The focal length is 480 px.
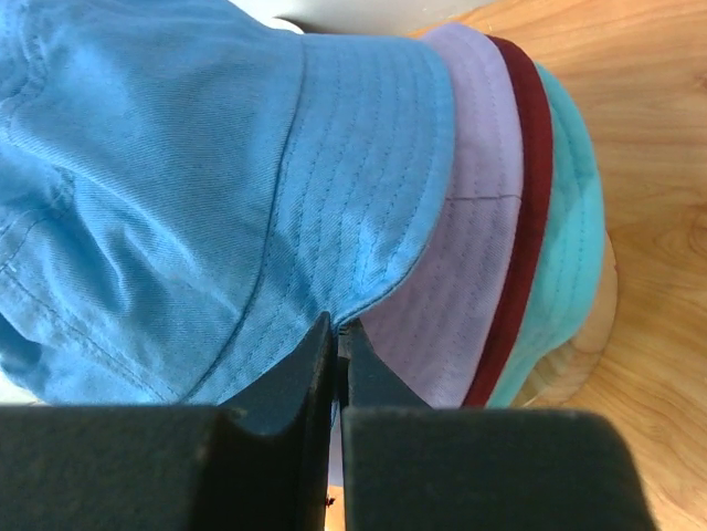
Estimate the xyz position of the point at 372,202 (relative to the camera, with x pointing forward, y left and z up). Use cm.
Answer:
(13.7, -0.6, 1.8)

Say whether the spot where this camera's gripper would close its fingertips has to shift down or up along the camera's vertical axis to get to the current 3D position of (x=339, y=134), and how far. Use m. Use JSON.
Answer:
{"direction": "up", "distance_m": 0.058}

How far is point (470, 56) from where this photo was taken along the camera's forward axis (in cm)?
17.6

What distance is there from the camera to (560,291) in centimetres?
15.3

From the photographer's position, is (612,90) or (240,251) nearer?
(240,251)

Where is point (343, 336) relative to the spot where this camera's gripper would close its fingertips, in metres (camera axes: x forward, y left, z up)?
(-0.022, -0.001, 0.000)

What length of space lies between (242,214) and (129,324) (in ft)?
0.151

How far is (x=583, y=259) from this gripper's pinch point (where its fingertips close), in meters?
0.083

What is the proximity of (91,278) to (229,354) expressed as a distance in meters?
0.047

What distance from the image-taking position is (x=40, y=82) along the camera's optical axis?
139 mm

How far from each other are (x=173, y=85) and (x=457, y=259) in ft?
0.327

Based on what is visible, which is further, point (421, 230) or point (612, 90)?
point (612, 90)

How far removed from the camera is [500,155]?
15.1 centimetres

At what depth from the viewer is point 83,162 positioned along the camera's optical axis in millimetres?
131

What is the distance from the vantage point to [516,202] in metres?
0.145

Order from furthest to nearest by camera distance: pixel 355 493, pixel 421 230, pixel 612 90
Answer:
pixel 612 90 > pixel 421 230 > pixel 355 493

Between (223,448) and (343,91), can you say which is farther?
(343,91)

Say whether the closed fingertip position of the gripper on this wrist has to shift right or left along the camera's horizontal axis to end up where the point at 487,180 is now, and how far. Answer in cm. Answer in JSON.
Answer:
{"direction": "right", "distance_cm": 4.6}

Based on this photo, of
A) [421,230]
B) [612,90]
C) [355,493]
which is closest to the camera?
[355,493]

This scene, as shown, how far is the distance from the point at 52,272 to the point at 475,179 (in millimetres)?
132

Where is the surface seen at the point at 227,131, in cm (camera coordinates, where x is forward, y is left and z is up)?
(14.2, 3.8, 4.0)

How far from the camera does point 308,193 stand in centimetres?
14.0

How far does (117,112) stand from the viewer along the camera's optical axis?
13.6 cm

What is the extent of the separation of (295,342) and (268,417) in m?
0.072

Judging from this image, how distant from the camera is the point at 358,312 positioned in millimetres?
133

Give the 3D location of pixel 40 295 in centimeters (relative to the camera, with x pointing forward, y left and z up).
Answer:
(14.4, 9.5, -0.9)

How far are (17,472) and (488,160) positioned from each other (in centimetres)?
14.4
